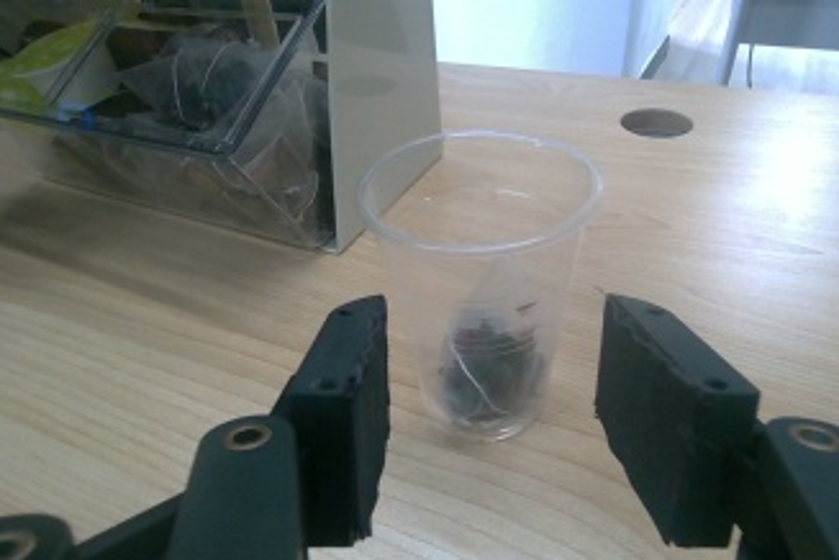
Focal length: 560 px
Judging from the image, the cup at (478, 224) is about 10 centimetres long.
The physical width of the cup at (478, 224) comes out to 6 centimetres.
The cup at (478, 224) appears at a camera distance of 20 centimetres.
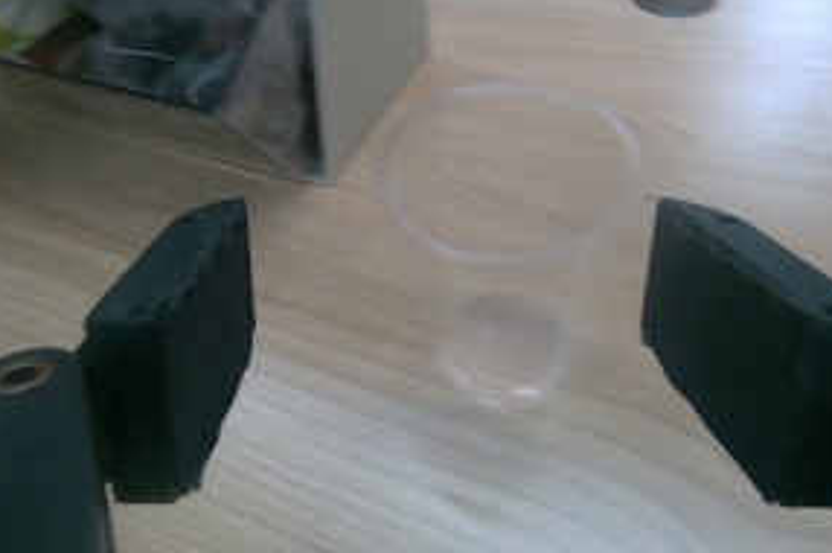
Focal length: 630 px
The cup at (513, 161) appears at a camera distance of 20 centimetres.
